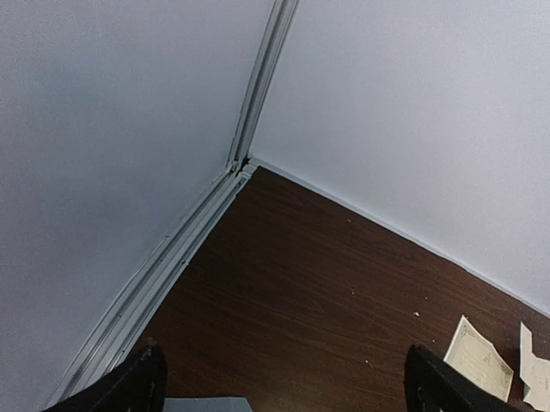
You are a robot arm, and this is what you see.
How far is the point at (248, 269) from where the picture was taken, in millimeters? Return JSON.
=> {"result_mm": 397}
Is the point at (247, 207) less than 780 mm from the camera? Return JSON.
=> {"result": true}
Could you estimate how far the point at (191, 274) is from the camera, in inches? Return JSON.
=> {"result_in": 14.3}
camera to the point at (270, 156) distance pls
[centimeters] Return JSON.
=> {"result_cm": 58.4}
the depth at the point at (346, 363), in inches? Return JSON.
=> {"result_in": 13.4}
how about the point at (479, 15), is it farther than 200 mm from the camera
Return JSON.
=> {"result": true}
